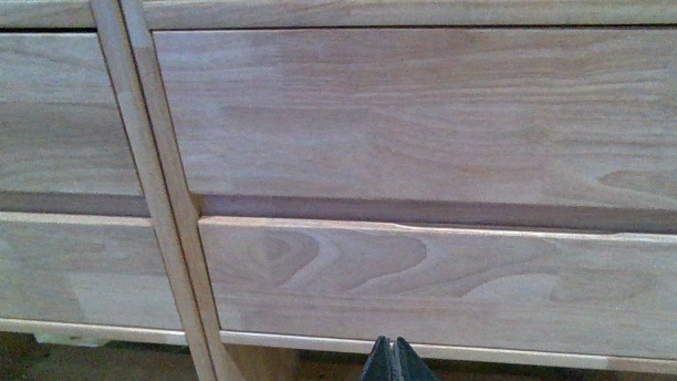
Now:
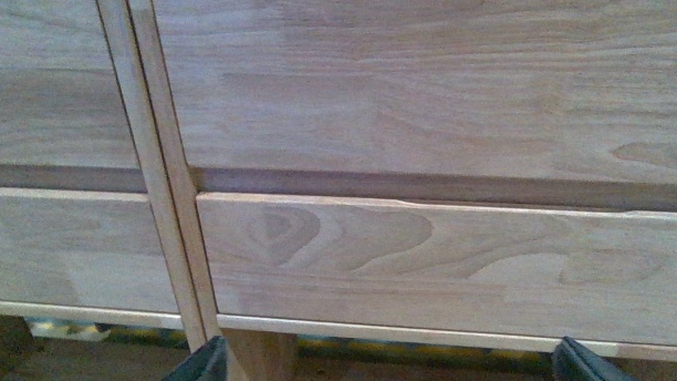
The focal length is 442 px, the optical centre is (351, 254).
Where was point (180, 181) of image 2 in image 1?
[183, 206]
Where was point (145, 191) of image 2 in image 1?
[148, 215]
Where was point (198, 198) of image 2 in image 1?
[200, 222]
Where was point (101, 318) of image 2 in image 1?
[106, 334]
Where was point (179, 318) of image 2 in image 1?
[183, 335]
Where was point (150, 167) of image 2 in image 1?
[153, 194]
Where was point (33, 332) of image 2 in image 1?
[39, 339]
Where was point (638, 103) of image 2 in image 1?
[624, 134]
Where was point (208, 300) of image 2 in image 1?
[211, 318]
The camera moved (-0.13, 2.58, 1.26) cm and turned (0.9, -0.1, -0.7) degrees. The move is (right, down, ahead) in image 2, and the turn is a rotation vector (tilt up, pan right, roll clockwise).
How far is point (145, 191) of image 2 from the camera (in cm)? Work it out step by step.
Match in image 1: (148, 215)
Lens distortion: small
Without the rotation = (148, 215) rotated by (-0.9, 0.1, 0.7) degrees = (150, 220)
Disparity in y = 220 - 191 = 29 px
Pixels from centre = 220 - 254 = -34 px
Depth = (focal length * move down - pixels from centre * move ahead) / disparity = (442 * 2.58 - (-34) * 1.26) / 29 = (1140.36 - (-42.84)) / 29 = 1183.2 / 29 = 40.8 cm
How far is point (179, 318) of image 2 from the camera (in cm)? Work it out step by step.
Match in image 1: (183, 335)
Lens distortion: small
Without the rotation = (183, 335) rotated by (-0.9, 0.1, 0.7) degrees = (182, 340)
Disparity in y = 340 - 318 = 22 px
Pixels from centre = 340 - 254 = 86 px
Depth = (focal length * move down - pixels from centre * move ahead) / disparity = (442 * 2.58 - 86 * 1.26) / 22 = (1140.36 - 108.36) / 22 = 1032 / 22 = 46.9 cm
